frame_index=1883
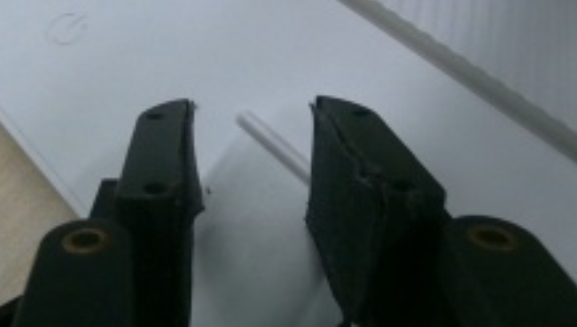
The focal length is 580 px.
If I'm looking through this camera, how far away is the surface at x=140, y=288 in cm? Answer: 7.4
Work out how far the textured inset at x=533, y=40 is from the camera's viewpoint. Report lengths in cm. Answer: 12.5
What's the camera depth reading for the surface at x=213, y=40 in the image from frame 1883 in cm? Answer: 13.1
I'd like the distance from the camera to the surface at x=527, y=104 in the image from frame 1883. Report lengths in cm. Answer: 12.0
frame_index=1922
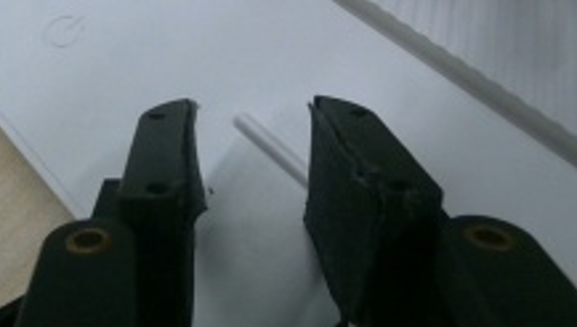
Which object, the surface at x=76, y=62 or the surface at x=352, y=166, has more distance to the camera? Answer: surface at x=76, y=62
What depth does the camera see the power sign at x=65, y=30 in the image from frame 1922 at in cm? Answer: 13.3
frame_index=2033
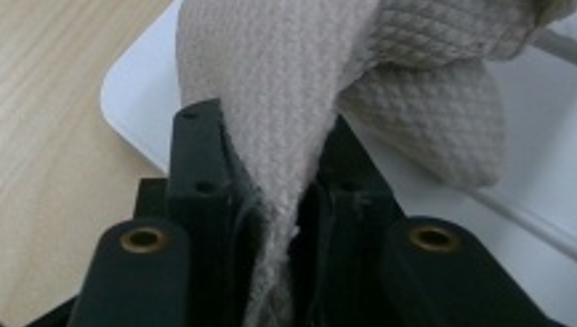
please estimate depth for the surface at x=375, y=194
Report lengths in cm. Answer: 7.8
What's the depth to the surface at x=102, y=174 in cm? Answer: 16.3
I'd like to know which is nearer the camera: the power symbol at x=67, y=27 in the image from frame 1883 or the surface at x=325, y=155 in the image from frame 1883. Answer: surface at x=325, y=155 in the image from frame 1883
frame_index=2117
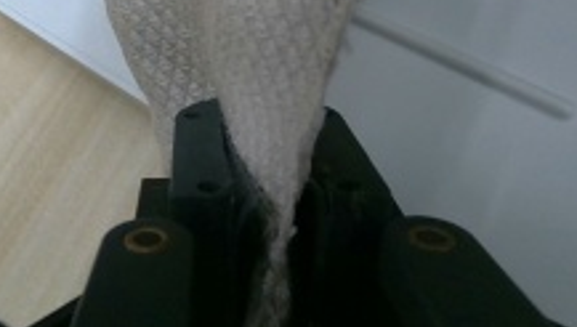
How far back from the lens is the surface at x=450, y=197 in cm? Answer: 10.9
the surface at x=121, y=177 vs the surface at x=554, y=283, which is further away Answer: surface at x=121, y=177
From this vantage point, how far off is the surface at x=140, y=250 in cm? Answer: 6.7
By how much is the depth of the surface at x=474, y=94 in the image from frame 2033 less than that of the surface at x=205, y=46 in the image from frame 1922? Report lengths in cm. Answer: 2.4
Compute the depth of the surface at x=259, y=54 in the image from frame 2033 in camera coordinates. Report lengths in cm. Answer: 8.9
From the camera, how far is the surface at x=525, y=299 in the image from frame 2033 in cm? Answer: 6.4
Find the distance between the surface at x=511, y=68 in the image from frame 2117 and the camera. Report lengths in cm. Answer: 11.3
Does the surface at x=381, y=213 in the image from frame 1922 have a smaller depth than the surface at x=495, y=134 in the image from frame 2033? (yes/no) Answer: yes
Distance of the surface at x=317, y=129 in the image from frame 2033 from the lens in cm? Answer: 8.1
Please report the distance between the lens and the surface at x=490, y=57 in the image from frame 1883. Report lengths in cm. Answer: 12.3
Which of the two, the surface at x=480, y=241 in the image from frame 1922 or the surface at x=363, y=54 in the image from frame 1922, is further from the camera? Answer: surface at x=363, y=54 in the image from frame 1922
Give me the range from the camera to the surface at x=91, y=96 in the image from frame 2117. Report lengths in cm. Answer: 14.3
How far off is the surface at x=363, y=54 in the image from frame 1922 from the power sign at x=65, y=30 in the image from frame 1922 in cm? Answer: 7.1
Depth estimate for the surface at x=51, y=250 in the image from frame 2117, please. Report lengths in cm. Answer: 13.3
